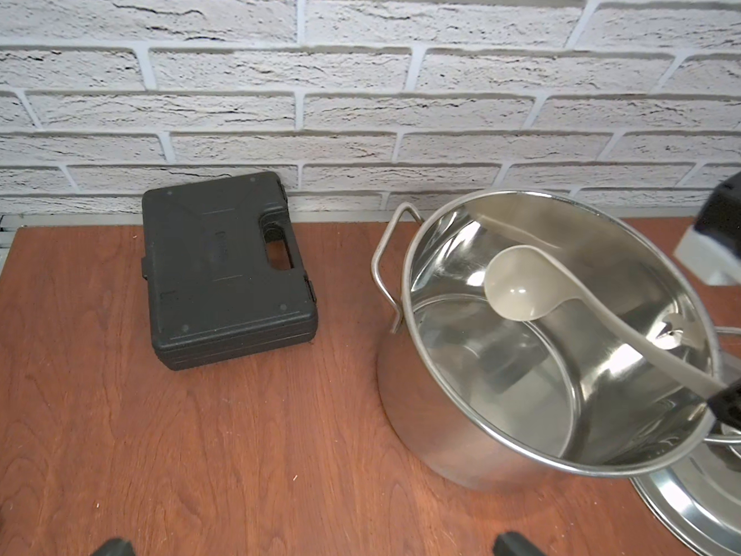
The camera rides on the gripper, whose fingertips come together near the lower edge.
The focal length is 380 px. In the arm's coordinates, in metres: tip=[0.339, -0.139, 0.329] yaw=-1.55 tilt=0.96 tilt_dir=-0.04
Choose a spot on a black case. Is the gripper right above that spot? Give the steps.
Black case: pixel (223, 267)
Spot straight below the gripper: (291, 546)
Offset right in the picture ≈ -0.088 m
Offset up in the picture ≈ 0.274 m
Picture right, in the arm's axes = (cos(yaw), sin(yaw)) = (cos(-1.55), sin(-1.55)) = (0.021, -1.000)
Picture up, in the arm's axes = (-sin(yaw), cos(yaw)) = (1.000, 0.021)
Move = offset right · picture right + offset up · picture up = -0.088 · (0.021, -1.000) + 0.274 · (1.000, 0.021) = (0.272, 0.094) m
New position = tip + move = (0.339, -0.139) + (0.272, 0.094) = (0.611, -0.045) m
Distance to move = √(0.272² + 0.094²) = 0.288 m
Lined up (within 0.02 m)? 0.288 ≥ 0.02, so no
